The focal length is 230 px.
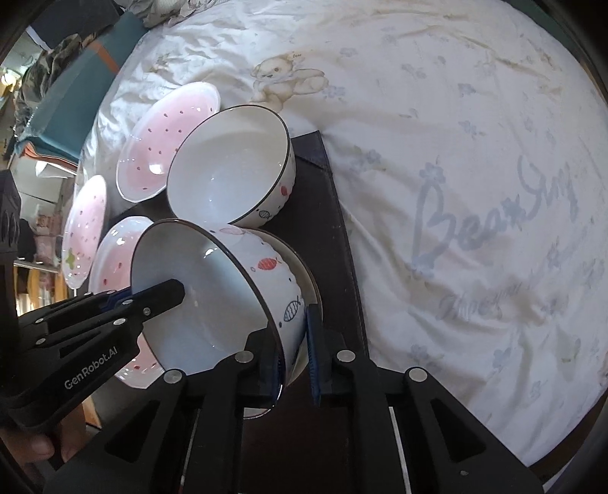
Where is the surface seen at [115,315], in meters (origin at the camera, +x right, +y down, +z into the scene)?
(-0.097, 0.034, 0.096)

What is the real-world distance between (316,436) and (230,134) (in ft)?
0.95

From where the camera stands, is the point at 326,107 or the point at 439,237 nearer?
the point at 439,237

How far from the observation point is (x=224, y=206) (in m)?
0.21

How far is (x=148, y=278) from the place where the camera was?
0.13 metres

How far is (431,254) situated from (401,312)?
1.99 inches

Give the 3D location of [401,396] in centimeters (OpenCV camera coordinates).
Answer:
(3.5, 4.8, 6.1)

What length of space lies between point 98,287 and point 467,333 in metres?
0.42

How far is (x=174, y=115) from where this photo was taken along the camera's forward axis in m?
0.29

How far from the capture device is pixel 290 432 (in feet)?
0.56

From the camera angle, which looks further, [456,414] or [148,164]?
[148,164]

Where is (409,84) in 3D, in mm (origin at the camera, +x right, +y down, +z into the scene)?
(122, -179, 180)

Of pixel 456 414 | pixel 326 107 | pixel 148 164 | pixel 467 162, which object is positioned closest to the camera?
pixel 456 414

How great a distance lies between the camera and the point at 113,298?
0.12m

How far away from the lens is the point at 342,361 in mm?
73

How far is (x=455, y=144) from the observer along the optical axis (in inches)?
6.19

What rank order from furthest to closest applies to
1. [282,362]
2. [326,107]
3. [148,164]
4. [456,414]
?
[148,164] > [326,107] > [282,362] > [456,414]

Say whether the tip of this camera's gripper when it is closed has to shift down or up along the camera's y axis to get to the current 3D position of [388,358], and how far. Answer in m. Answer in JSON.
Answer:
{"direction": "down", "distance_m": 0.047}

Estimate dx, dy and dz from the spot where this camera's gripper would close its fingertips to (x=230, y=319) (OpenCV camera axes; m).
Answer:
(-0.043, 0.007, 0.016)

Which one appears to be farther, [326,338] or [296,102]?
[296,102]

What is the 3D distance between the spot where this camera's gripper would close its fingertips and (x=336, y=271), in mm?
70

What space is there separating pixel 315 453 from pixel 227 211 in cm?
24.4

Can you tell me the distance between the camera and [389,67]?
0.621 ft

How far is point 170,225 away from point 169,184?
0.09 meters

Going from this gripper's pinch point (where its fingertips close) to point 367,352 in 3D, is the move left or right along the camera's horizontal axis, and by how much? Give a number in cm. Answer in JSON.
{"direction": "right", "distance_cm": 5.6}

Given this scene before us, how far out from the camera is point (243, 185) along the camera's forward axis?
0.666 ft

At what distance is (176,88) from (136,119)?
0.328 feet
